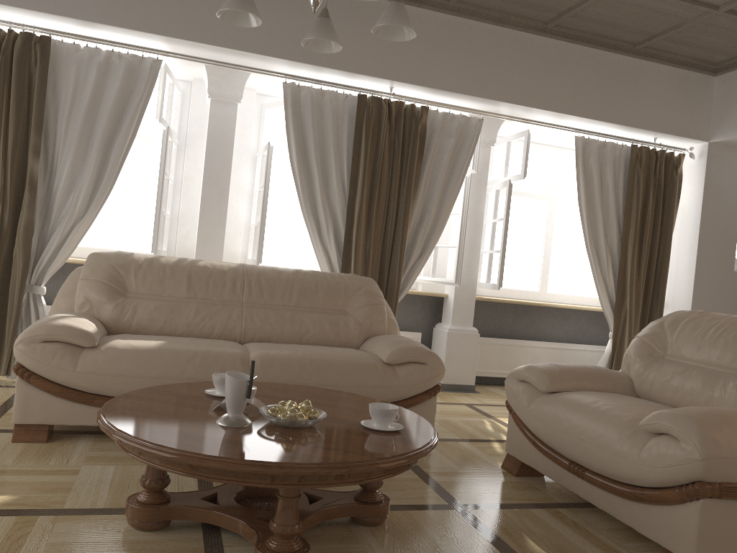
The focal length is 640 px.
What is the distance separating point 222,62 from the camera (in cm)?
432

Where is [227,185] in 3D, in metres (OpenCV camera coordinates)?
(-1.05, -0.68, 4.78)

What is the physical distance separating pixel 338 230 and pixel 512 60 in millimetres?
1845

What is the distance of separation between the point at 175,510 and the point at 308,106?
3158 mm

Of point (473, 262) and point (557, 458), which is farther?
point (473, 262)

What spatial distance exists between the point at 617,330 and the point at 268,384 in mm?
3587

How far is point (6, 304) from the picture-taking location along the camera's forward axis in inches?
161

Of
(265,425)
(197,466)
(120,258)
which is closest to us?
(197,466)

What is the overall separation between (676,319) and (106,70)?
374 cm

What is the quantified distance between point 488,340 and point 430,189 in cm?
161

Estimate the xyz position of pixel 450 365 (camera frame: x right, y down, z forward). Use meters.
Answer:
(0.68, 0.74, 5.31)

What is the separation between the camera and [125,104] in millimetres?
4258

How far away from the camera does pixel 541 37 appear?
16.1 ft

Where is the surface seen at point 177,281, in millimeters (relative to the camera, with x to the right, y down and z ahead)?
(-1088, 31, 3634)

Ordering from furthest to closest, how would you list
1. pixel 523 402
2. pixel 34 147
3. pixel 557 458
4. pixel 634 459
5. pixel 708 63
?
pixel 708 63
pixel 34 147
pixel 523 402
pixel 557 458
pixel 634 459

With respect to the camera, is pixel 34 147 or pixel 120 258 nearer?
pixel 120 258

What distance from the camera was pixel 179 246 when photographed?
16.5 feet

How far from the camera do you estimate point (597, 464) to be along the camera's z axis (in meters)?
2.50

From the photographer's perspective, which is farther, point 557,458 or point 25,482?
point 557,458

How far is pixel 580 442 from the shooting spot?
261cm

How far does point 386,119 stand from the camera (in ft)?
15.2

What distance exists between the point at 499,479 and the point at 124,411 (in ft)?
5.88

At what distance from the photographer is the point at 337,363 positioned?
3.30 metres
